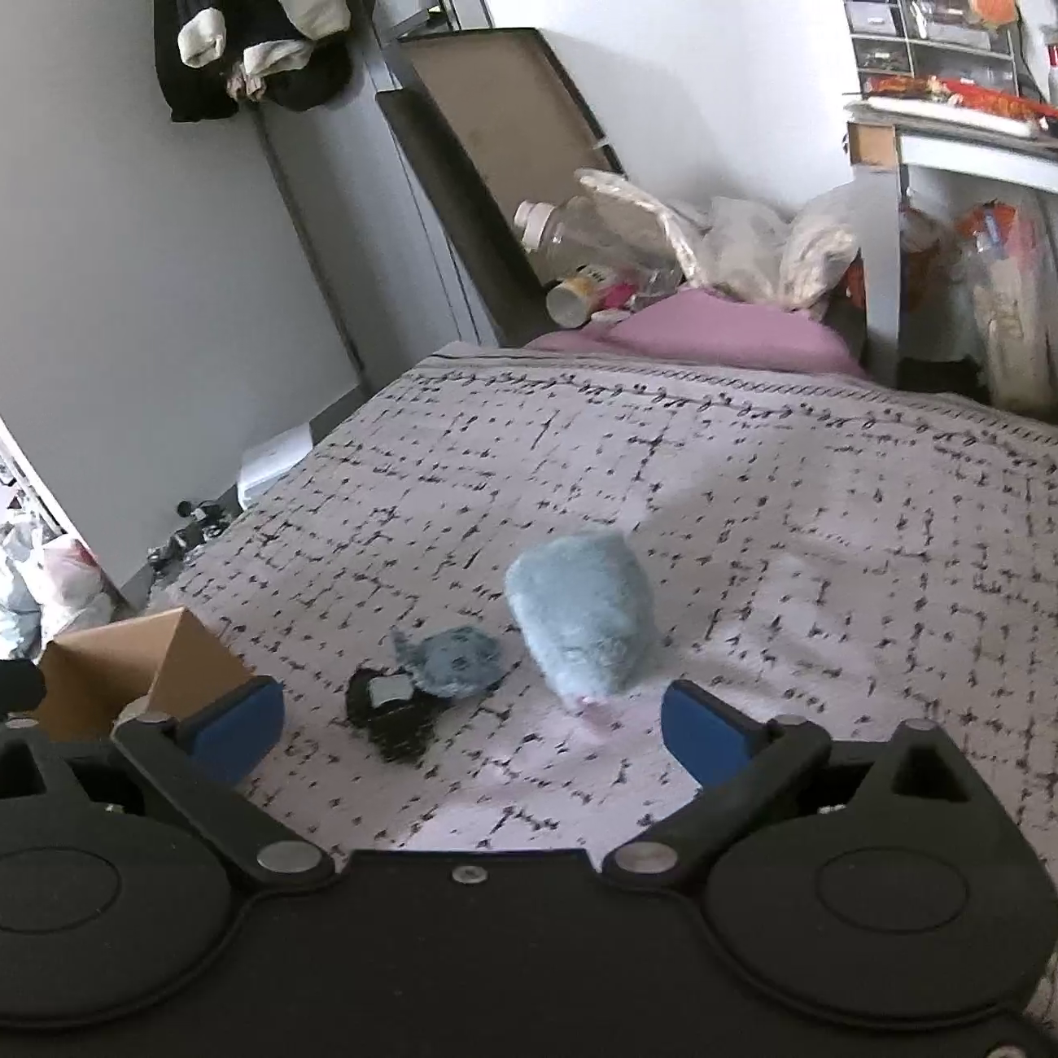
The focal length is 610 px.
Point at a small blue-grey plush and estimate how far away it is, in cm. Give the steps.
Location: (576, 592)
Edge pixels: (525, 642), (650, 588)
Size in the image = √((650 - 525)² + (642 - 588)²) = 136 px
True size ≈ 6.7 cm
Depth = focal length × true size / size in the image = 610 × 6.7 / 136 = 30.1 cm
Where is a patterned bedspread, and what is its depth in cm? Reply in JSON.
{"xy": [861, 560], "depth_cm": 31.0}
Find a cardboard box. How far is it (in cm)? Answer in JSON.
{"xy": [169, 659], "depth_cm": 30.9}
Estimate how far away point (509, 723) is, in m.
0.319
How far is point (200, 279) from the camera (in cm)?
130.9
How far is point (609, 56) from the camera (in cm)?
74.1
